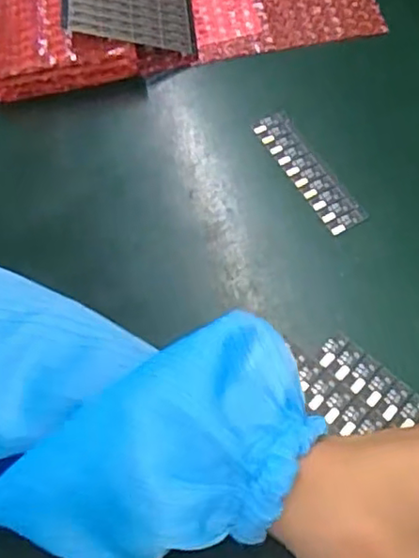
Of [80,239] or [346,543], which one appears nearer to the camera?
[346,543]

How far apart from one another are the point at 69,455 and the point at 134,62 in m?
0.27

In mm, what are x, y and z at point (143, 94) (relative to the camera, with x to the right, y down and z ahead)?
(-43, -126, 427)

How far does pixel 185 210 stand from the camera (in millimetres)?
371

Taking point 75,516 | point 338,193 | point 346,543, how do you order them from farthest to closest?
1. point 338,193
2. point 75,516
3. point 346,543

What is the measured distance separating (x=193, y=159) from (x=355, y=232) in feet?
0.36

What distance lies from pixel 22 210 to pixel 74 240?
1.78 inches

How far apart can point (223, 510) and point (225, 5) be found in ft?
1.17

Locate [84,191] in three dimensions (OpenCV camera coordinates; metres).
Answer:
(-0.073, -0.055, 0.393)

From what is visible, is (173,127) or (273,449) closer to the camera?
(273,449)

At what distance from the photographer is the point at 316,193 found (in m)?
0.36

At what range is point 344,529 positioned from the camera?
0.21 metres

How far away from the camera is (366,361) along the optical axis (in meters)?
0.31

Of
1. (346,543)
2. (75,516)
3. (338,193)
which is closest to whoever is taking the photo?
(346,543)

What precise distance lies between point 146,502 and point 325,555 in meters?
0.06

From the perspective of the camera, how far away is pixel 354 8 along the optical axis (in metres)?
0.42

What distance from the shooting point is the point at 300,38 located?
0.42m

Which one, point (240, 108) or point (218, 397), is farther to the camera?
point (240, 108)

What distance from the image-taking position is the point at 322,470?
224 millimetres

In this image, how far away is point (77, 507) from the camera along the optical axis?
0.24 m

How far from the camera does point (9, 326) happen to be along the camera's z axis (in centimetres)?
26.9

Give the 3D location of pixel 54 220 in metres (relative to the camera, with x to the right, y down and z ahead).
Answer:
(-0.088, -0.036, 0.388)

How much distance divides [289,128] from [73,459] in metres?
0.24
